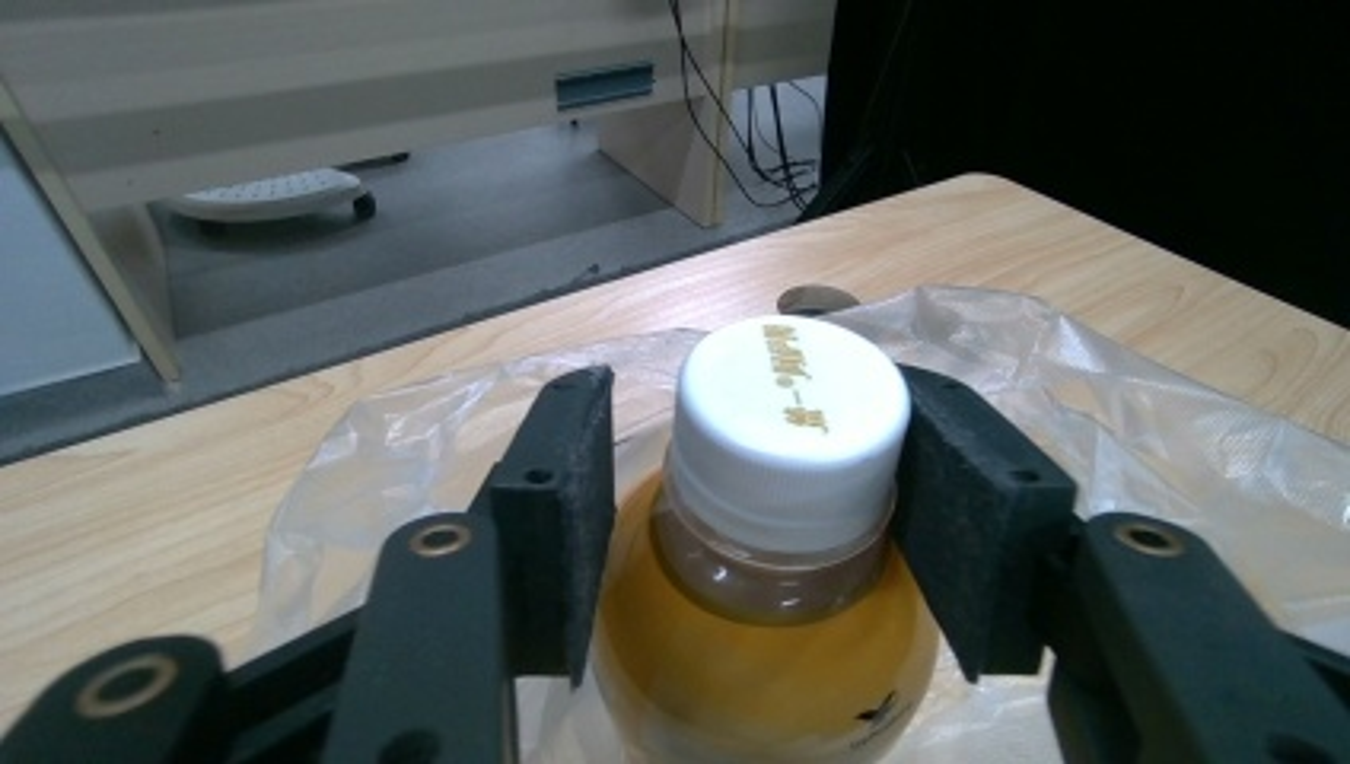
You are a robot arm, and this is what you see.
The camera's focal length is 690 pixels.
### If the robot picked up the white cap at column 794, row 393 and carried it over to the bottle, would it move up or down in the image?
Down.

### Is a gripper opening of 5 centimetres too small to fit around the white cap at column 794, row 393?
Nope.

